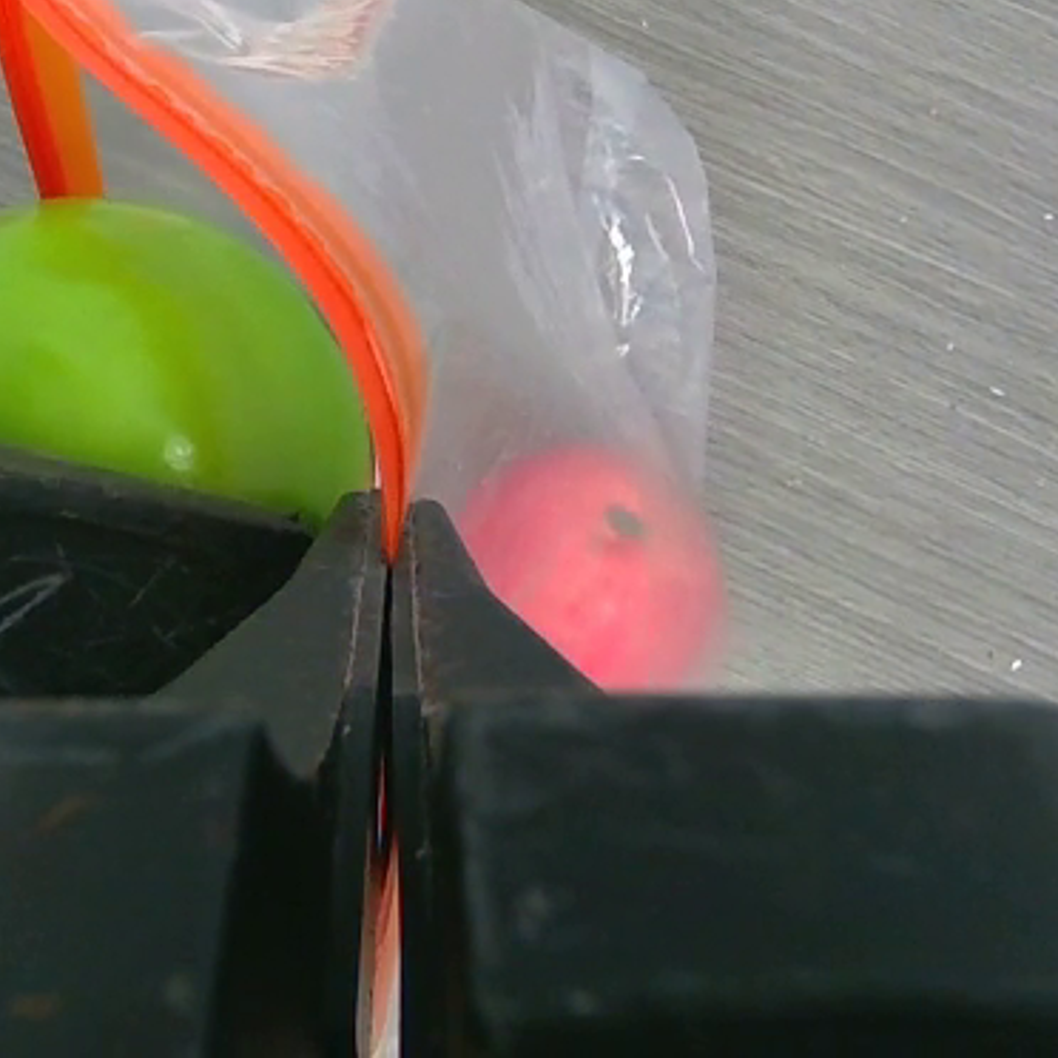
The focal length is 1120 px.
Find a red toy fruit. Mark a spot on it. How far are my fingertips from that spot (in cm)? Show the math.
Where the fingertips would meet: pixel (389, 522), depth ≈ 14.9 cm
Red toy fruit: pixel (592, 561), depth ≈ 35.7 cm
Ahead = object depth − fingertip depth = 35.7 − 14.9 = 20.8 cm
Right of the fingertips ≈ 6.2 cm
Down from the fingertips ≈ 3.7 cm
Distance = √(ahead² + right² + down²) = √(20.8² + 6.2² + 3.7²) = 22.0 cm
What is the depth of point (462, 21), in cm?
39.4
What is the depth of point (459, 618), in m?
0.100
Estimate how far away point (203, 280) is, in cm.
14.9
